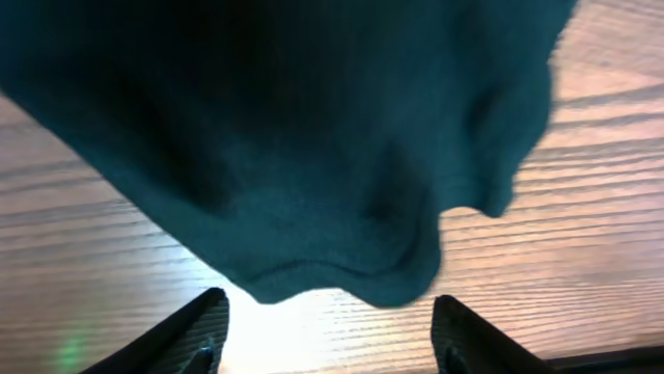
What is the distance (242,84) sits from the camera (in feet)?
0.325

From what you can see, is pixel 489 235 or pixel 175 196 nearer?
pixel 175 196

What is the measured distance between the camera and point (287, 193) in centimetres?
12.3

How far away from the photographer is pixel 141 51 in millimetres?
90

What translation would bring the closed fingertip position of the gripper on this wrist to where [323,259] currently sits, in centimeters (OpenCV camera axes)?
(-0.3, -0.4, 4.8)

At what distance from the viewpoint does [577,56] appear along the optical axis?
4.54 inches

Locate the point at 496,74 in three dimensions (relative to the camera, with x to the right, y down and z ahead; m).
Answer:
(0.054, -0.038, 0.111)

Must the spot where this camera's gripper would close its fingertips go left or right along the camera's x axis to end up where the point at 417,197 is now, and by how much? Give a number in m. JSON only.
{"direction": "right", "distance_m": 0.034}

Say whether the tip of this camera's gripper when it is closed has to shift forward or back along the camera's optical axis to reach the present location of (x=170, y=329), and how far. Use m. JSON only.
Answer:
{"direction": "back", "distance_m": 0.027}

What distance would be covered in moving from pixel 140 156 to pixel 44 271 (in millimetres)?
64

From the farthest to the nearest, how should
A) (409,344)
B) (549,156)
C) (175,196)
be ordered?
(409,344) → (549,156) → (175,196)

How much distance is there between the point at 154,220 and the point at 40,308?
0.064 meters

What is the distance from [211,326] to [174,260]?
0.056 metres

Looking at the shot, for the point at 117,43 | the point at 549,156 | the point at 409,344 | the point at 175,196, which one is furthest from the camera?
the point at 409,344

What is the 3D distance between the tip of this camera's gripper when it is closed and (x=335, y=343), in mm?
100

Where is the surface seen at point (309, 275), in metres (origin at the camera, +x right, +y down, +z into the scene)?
(-0.010, 0.038, 0.148)

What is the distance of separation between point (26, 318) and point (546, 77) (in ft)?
0.710

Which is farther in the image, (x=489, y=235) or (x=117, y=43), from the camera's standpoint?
(x=489, y=235)

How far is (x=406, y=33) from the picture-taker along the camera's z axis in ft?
0.327

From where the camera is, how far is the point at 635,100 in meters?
0.131

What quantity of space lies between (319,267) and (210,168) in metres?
0.064

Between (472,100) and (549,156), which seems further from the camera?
(549,156)

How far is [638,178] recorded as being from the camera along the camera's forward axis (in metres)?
0.156

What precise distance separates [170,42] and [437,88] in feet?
0.267

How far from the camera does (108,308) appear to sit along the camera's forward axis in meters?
0.138

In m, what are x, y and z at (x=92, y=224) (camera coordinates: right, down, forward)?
(-0.083, 0.013, 0.116)

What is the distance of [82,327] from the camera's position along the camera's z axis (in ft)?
0.465
